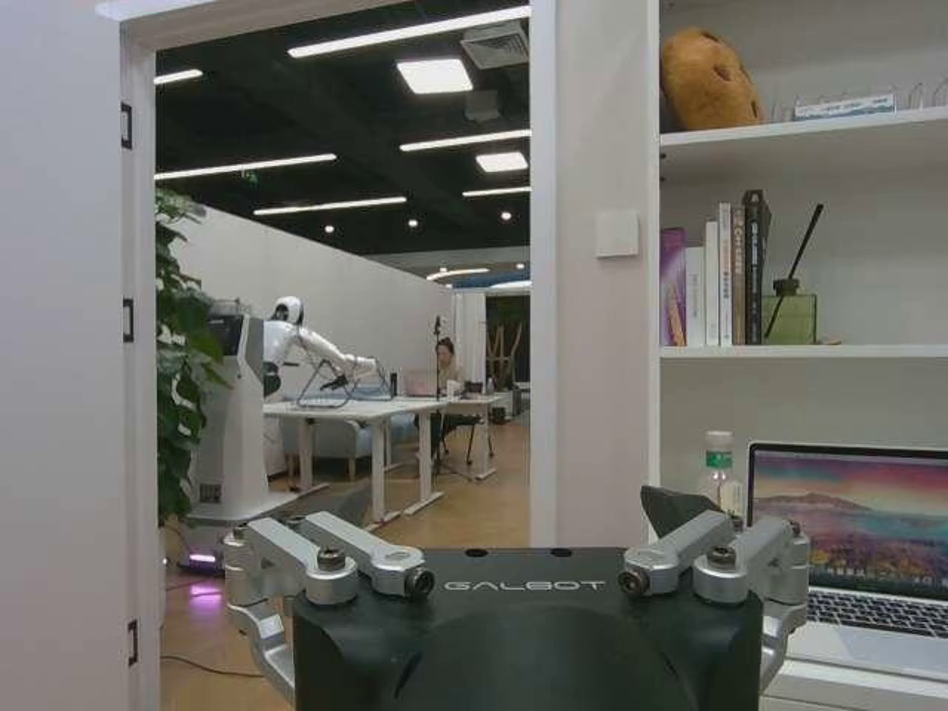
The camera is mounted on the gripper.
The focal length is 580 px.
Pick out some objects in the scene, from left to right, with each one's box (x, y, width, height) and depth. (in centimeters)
- green leafy plant: [156, 190, 72, 336], 225.6 cm
- white humanoid robot: [181, 296, 200, 273], 279.4 cm
- white table: [264, 398, 183, 129], 349.1 cm
- gray sofa: [280, 415, 138, 63], 482.2 cm
- silver laptop: [403, 369, 32, 28], 508.3 cm
- white table: [412, 394, 92, 87], 478.5 cm
- white light switch: [595, 210, 45, 48], 118.8 cm
- book: [659, 228, 27, 119], 98.7 cm
- brown potato plush: [661, 28, 103, 102], 91.4 cm
- book: [686, 246, 21, 101], 97.8 cm
- clear plastic bottle: [698, 431, 47, 87], 93.0 cm
- book: [704, 221, 16, 126], 96.3 cm
- book: [717, 203, 16, 144], 95.4 cm
- book: [732, 206, 15, 139], 95.1 cm
- book: [742, 190, 28, 155], 94.3 cm
- silver laptop: [748, 443, 200, 237], 75.0 cm
- green glass diffuser bottle: [763, 278, 55, 67], 98.8 cm

